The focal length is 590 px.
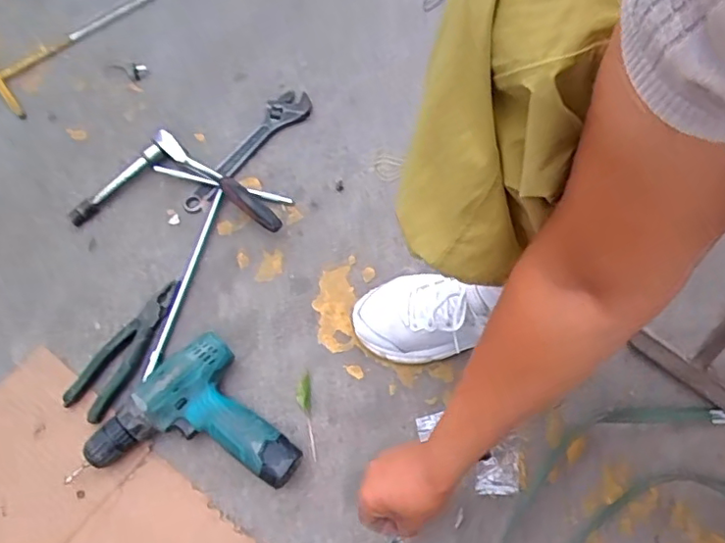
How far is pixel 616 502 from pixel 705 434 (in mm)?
133

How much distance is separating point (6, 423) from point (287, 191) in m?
0.436

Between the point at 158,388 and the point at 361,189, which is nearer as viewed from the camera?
the point at 158,388

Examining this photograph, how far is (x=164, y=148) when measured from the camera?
0.804m

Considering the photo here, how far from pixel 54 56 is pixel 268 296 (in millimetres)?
535

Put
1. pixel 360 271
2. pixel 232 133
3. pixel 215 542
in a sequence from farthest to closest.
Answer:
1. pixel 232 133
2. pixel 360 271
3. pixel 215 542

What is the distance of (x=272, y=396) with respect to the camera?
689 millimetres

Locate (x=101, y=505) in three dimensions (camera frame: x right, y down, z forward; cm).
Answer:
(-28.4, 25.5, 64.2)

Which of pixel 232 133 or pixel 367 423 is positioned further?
pixel 232 133

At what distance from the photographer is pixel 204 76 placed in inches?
35.45

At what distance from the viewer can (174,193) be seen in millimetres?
803

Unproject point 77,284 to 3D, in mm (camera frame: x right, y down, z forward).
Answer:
(-360, 17, 745)

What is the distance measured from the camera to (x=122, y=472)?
652 millimetres

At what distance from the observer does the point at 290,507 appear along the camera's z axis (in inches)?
25.32

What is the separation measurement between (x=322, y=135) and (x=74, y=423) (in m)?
0.487

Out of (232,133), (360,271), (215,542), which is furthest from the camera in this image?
(232,133)

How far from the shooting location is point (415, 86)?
0.861 meters

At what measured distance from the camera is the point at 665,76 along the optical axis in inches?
8.73

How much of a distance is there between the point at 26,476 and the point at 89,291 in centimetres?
22.3

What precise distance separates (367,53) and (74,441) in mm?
677

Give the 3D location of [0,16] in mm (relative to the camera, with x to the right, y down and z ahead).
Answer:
(-566, -400, 922)

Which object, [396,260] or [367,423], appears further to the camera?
[396,260]

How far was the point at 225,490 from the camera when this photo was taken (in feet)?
2.130
